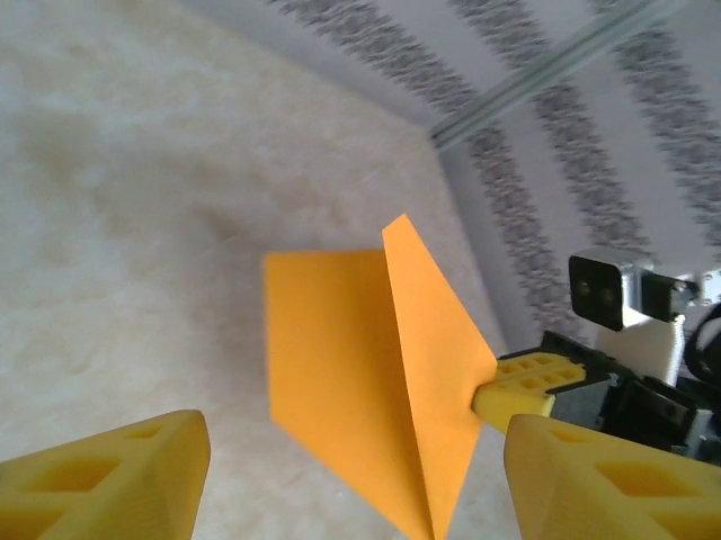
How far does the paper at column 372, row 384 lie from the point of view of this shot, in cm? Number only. 24.2
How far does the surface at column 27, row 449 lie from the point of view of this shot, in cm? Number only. 22.6
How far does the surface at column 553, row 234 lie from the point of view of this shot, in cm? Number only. 74.7
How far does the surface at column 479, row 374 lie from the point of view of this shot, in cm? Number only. 23.9
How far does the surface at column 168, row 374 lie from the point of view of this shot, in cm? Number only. 29.6
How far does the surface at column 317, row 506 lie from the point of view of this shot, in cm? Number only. 34.3
